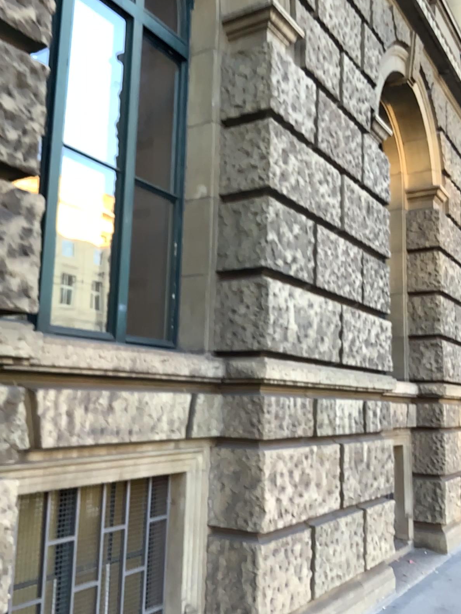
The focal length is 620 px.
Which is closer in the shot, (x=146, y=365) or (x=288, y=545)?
(x=146, y=365)

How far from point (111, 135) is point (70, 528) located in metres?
2.16

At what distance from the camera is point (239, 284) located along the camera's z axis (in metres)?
3.74

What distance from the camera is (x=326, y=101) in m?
4.73

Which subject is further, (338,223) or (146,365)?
(338,223)

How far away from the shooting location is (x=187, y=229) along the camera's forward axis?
13.1 ft

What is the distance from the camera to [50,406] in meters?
2.70

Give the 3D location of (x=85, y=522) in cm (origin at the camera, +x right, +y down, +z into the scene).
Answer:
(-73, 108, 315)

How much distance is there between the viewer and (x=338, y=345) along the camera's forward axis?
4.48 metres

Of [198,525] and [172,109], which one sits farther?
[172,109]

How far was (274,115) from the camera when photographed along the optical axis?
4.03 m

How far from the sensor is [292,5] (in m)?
4.31

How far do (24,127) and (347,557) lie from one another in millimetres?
3732

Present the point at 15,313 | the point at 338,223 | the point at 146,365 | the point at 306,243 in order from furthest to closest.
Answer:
the point at 338,223 → the point at 306,243 → the point at 146,365 → the point at 15,313

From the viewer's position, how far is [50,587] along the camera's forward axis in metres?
2.98

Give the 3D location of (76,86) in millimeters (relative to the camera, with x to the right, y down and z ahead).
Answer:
(-832, -1192, 3370)

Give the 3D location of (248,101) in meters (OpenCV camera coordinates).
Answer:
(0.11, -1.32, 3.98)

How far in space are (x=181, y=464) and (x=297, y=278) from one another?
140 centimetres

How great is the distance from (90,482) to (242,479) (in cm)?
102

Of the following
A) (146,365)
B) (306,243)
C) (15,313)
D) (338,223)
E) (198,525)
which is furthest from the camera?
(338,223)

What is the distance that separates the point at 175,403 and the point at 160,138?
2.08 metres

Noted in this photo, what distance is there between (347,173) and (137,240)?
1930 millimetres

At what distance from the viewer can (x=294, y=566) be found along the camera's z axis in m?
3.84
